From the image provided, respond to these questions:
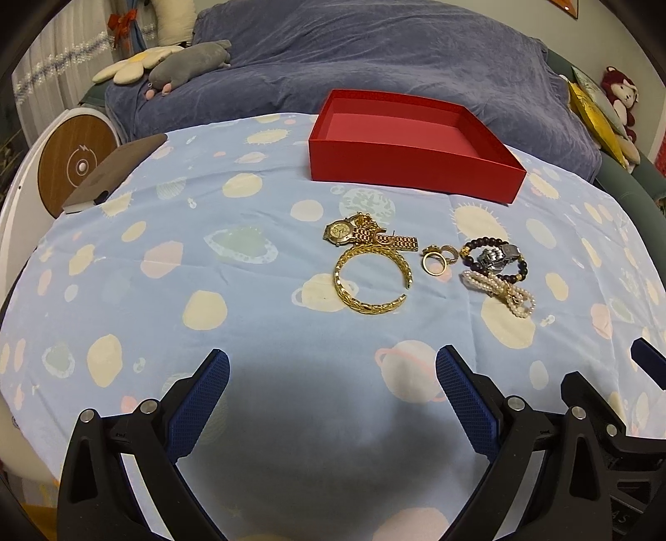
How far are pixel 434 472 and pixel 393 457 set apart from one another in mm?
28

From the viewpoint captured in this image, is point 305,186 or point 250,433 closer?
point 250,433

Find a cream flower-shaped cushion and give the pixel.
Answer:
[133, 63]

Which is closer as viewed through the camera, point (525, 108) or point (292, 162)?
point (292, 162)

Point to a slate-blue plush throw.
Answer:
[375, 54]

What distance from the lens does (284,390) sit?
0.140 metres

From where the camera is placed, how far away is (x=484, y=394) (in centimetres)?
7.1

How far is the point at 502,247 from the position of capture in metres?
0.187

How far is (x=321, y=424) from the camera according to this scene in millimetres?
129

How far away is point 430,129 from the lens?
1.189 ft

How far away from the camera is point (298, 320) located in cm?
16.7

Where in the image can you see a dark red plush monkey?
[622, 94]

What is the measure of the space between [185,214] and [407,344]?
243 millimetres

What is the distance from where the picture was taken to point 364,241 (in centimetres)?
20.6

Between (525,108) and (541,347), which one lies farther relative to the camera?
(525,108)

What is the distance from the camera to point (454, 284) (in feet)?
0.609

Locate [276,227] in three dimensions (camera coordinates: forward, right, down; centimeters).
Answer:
(21.8, -5.1, -4.6)

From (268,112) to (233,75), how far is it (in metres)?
0.260

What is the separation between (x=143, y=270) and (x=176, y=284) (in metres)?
0.048

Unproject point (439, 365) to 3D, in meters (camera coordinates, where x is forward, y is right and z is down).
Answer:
(0.107, 0.048, 0.039)
